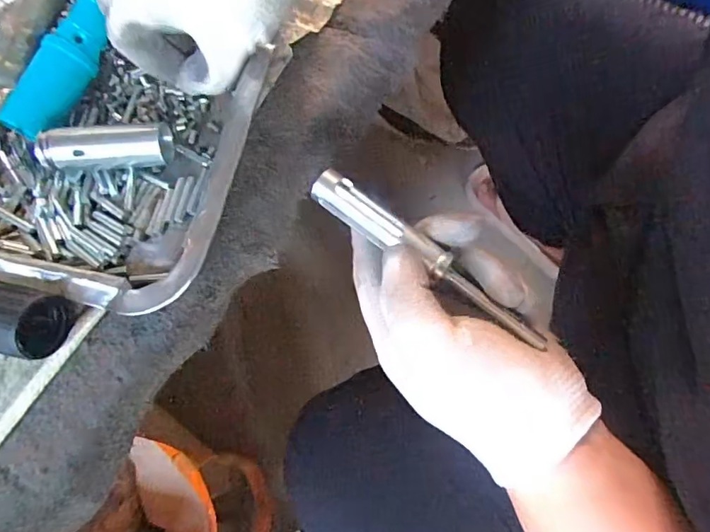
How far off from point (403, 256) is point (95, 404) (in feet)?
0.57

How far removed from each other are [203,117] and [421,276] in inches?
6.74

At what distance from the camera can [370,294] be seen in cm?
24.7

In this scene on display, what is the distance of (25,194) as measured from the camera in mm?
293

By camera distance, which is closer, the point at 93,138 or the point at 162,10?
the point at 162,10

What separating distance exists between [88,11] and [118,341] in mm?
193

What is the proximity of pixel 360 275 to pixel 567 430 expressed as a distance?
0.11m

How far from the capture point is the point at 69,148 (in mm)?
277

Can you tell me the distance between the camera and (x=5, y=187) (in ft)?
0.97

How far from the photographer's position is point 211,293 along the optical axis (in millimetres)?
291

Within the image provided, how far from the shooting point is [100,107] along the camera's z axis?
1.031 ft

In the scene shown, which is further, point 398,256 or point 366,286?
point 366,286

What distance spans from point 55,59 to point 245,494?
0.55 meters

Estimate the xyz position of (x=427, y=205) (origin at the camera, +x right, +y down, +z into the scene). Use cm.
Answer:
(13.0, -10.8, 90.4)

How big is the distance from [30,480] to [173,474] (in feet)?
1.08

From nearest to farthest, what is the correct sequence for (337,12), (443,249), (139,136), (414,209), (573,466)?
1. (573,466)
2. (443,249)
3. (139,136)
4. (337,12)
5. (414,209)

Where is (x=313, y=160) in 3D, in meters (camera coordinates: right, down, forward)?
(-0.025, -0.064, 0.306)

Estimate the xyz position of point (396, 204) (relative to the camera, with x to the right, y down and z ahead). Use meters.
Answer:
(0.075, -0.111, 0.904)

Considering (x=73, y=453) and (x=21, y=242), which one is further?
(x=21, y=242)

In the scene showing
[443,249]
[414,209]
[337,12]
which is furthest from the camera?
[414,209]

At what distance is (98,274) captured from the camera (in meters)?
0.26

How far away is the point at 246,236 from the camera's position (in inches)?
11.44

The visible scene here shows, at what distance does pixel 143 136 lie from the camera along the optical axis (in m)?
0.28
